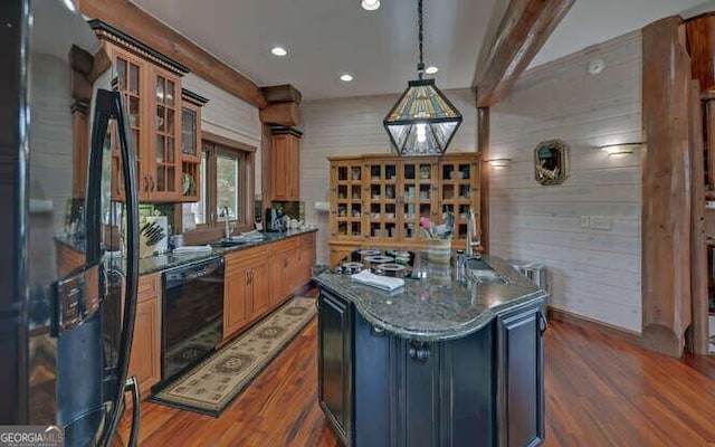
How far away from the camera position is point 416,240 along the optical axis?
4.94 m

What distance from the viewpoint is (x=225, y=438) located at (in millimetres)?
2033

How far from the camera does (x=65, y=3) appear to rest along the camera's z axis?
0.74 m

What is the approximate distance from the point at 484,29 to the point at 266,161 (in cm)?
344

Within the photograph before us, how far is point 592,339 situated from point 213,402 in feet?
12.0

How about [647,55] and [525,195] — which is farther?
[525,195]

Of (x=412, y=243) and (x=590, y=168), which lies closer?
(x=590, y=168)

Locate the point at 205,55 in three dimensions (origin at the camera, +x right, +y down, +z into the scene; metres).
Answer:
(-1.72, -1.90, 3.77)

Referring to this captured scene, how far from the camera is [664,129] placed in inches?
122

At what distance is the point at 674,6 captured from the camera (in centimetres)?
292

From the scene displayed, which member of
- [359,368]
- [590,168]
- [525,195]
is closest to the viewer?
[359,368]

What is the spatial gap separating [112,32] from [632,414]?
4519 millimetres

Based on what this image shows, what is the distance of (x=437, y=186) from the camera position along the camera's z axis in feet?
16.0

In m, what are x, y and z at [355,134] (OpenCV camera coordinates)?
(-0.03, -1.49, 5.61)

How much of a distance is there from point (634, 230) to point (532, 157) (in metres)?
1.42

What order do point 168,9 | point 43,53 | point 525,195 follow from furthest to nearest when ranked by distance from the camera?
1. point 525,195
2. point 168,9
3. point 43,53

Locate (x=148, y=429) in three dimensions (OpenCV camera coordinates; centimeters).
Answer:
(-132, 130, 210)

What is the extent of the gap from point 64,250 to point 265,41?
138 inches

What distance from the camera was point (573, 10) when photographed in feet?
9.78

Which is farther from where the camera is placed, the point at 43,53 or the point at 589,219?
the point at 589,219

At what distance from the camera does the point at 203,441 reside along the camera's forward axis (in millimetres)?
2006

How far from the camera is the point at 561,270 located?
13.3 feet

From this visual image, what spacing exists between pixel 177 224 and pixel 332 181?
7.85ft
